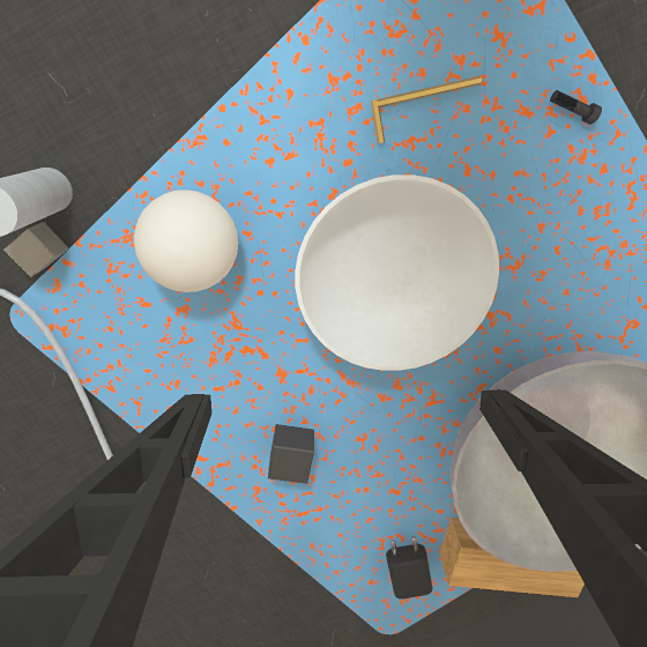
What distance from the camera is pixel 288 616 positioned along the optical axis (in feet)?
1.771

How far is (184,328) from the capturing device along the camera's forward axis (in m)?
0.415

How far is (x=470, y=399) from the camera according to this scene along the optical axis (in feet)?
1.463

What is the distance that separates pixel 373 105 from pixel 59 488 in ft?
1.346

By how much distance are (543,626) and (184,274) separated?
66.32 inches

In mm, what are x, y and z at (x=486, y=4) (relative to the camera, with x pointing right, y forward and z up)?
(103, 336, 201)

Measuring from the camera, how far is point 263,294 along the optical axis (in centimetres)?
40.6

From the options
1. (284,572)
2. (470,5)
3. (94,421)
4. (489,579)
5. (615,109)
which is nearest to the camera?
(470,5)

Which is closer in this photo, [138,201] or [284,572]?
[138,201]

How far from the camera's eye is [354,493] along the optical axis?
480 mm

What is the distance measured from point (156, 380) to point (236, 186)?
6.68 inches

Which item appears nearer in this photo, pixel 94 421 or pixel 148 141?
pixel 148 141

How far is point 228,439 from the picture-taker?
1.492ft

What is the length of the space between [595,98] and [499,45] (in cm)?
7.6

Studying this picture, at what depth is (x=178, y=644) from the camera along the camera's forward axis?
0.551 meters

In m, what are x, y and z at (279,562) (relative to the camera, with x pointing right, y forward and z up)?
(-0.043, 0.512, -0.228)

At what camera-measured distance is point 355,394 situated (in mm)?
441
